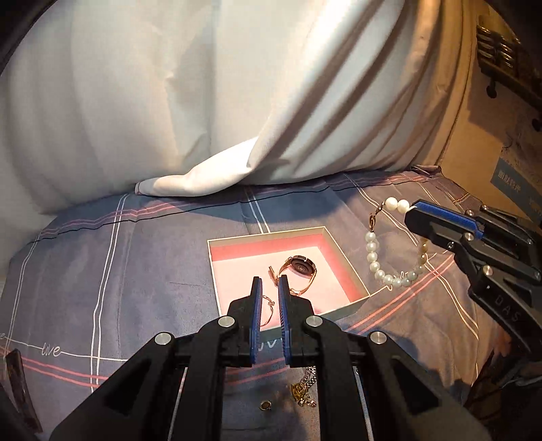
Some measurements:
> Can you estimate how far the plaid bedsheet at (x=135, y=271) is from the surface at (x=193, y=276)?
[a] 16.8 centimeters [b] 7.2 centimeters [c] 11.0 centimeters
c
> Can you estimate how far the open box at (x=338, y=253) is from the rose-gold watch at (x=303, y=266)?
[a] 6.4 centimeters [b] 10.4 centimeters
a
> Can you estimate how far the surface at (x=345, y=289) is from the surface at (x=159, y=347)?
[a] 43.7 centimeters [b] 30.2 centimeters [c] 14.3 centimeters [d] 20.8 centimeters
b
